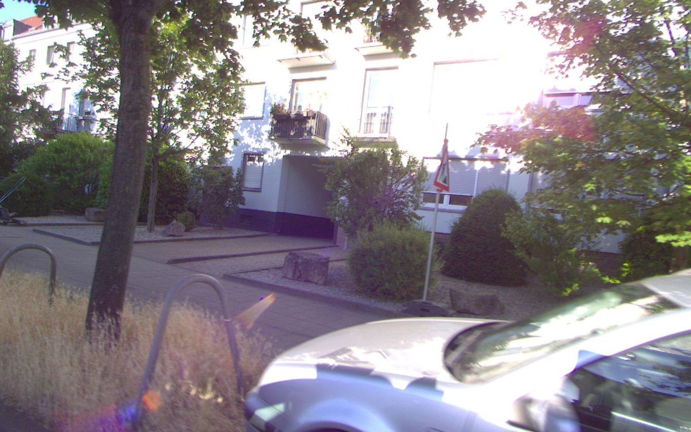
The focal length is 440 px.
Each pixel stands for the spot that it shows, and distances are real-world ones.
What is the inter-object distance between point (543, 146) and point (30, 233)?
527 inches

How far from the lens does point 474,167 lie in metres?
13.8

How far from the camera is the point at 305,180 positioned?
1942 centimetres

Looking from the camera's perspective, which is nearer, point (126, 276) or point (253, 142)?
point (126, 276)

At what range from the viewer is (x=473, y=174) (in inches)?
546

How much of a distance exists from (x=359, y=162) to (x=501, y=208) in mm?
3869

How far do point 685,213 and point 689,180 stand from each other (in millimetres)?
628

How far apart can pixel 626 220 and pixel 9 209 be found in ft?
61.3

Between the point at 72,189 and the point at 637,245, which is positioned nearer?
the point at 637,245

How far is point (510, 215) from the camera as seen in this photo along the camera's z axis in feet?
36.4

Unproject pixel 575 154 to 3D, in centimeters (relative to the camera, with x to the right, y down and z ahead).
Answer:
(455, -117, 878)

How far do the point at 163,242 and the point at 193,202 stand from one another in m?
4.00

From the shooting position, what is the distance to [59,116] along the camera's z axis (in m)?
24.5

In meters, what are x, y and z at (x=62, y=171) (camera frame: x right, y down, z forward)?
(-11.47, -1.72, 17.70)

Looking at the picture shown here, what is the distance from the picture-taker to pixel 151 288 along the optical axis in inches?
280

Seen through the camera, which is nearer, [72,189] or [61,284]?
[61,284]

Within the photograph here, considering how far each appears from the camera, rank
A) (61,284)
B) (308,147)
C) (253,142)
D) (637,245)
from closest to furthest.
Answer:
(61,284) → (637,245) → (308,147) → (253,142)

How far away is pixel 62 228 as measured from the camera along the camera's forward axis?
13.5 metres

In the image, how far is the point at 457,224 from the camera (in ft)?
38.0

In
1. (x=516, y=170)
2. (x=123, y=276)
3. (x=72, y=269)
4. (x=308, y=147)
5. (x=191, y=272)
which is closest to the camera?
(x=123, y=276)

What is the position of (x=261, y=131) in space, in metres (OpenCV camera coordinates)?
(-3.56, -3.39, 18.51)

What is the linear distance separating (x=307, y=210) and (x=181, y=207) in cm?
548

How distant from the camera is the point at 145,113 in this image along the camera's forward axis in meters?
3.97
